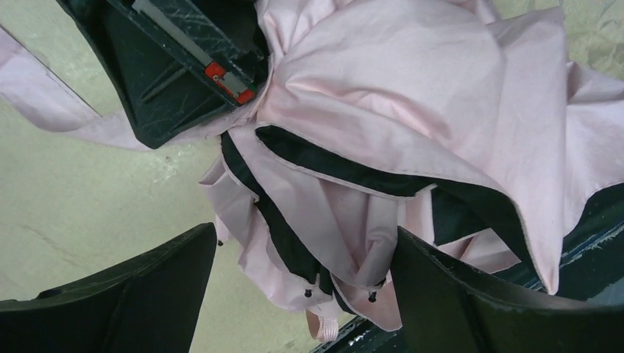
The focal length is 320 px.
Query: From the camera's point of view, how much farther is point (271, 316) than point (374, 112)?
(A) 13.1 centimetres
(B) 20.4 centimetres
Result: (A) 13.1 centimetres
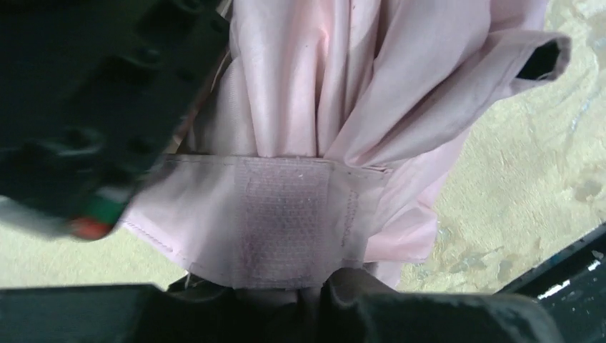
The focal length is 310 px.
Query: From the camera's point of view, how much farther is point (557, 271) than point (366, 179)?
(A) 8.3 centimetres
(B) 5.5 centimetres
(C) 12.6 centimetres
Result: (A) 8.3 centimetres
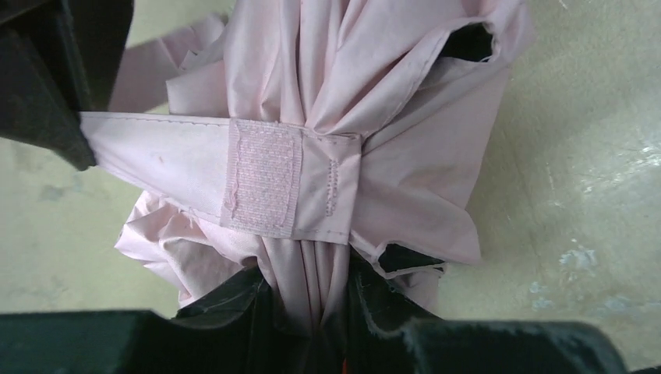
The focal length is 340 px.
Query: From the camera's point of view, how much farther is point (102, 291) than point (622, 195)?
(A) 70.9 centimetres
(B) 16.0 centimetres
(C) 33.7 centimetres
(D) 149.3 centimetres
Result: (B) 16.0 centimetres
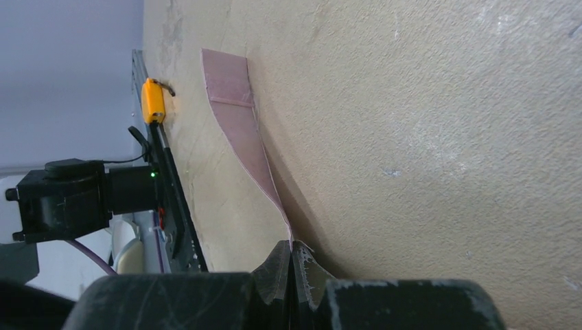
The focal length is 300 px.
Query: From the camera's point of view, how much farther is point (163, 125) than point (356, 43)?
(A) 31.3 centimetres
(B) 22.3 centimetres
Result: (A) 31.3 centimetres
